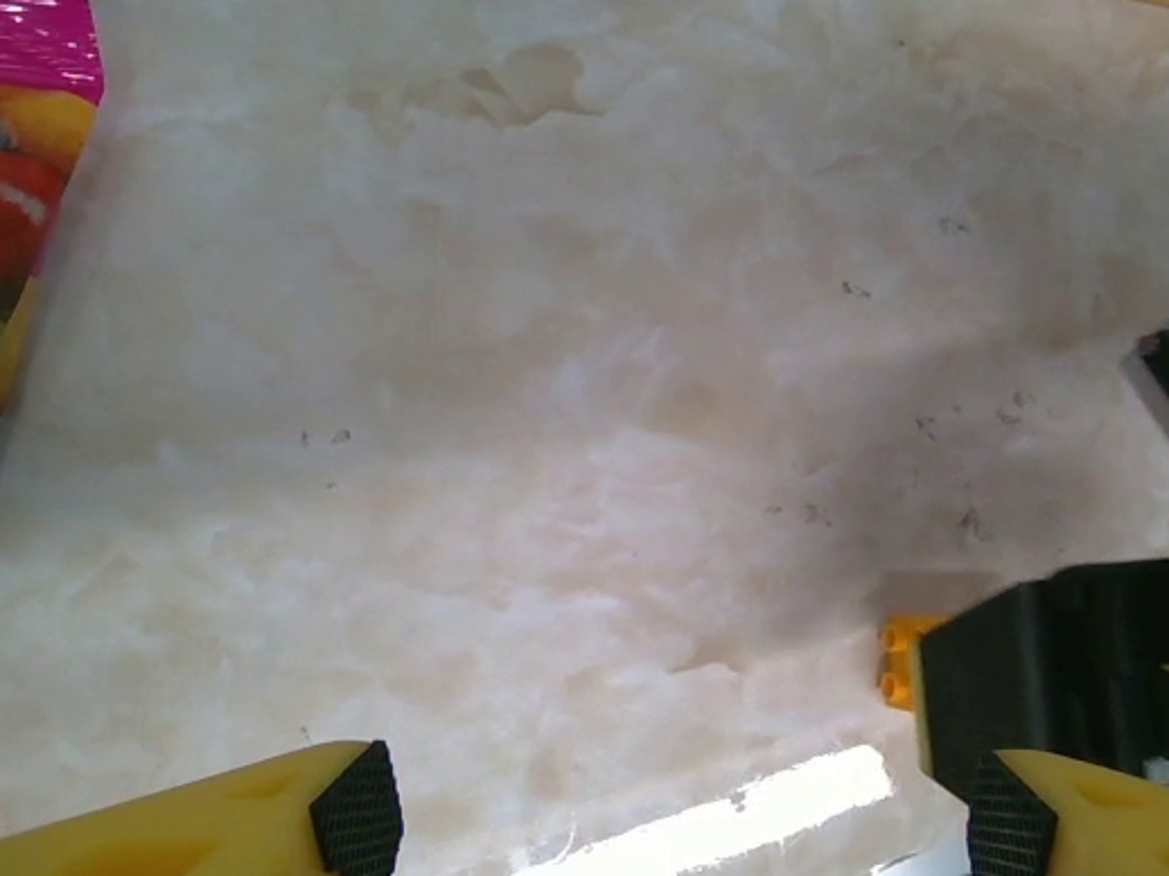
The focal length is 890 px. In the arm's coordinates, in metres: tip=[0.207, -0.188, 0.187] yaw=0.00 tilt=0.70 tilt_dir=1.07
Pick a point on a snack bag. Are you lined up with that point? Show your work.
Snack bag: pixel (32, 30)
Where the gripper would land, going straight down: (452, 665)
Offset right in the picture ≈ -0.111 m
Offset up in the picture ≈ 0.156 m
Picture right, in the arm's axes = (cos(yaw), sin(yaw)) = (cos(0.00), sin(0.00)) = (1.000, 0.000)
Picture up, in the arm's axes = (-sin(yaw), cos(yaw)) = (0.000, 1.000)
Move = offset right × picture right + offset up × picture up = -0.111 × (1.000, 0.000) + 0.156 × (0.000, 1.000) = (-0.111, 0.156) m
Goal = tip + move = (0.207, -0.188) + (-0.111, 0.156) = (0.096, -0.032) m
Length of the move = √((-0.111)² + 0.156²) = 0.191 m
Lined up (within 0.02 m)? 0.191 ≥ 0.02, so no
